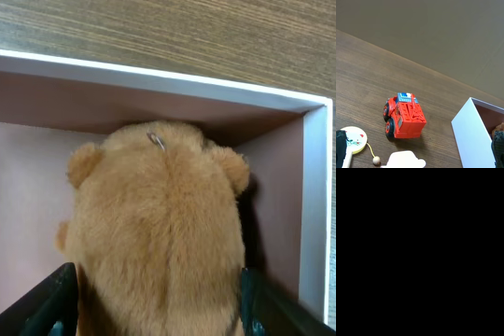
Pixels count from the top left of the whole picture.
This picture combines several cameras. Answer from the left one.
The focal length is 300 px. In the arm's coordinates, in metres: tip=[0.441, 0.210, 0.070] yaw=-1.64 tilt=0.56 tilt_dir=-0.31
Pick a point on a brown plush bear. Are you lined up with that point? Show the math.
Brown plush bear: pixel (158, 232)
Spot straight below the gripper: (163, 277)
Gap right in the image ≈ -0.003 m
Gap up in the image ≈ 0.014 m
Image right, in the arm's axes = (cos(yaw), sin(yaw)) = (cos(-1.64), sin(-1.64)) = (-0.069, -0.998)
Image up, in the arm's axes = (-sin(yaw), cos(yaw)) = (0.998, -0.069)
Move = gap right · image right + gap up · image up = -0.003 · (-0.069, -0.998) + 0.014 · (0.998, -0.069) = (0.014, 0.002) m
New position = tip + move = (0.441, 0.210) + (0.014, 0.002) = (0.455, 0.212) m
Length of the move = √(0.014² + 0.002²) = 0.014 m
Lined up (within 0.02 m)? 0.014 < 0.02, so yes
